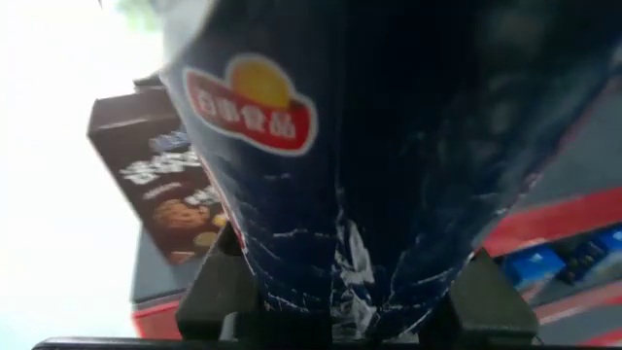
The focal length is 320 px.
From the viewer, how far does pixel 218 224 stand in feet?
0.83

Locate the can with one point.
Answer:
(390, 146)

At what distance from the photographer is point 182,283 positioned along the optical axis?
0.26 meters

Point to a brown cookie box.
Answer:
(159, 185)
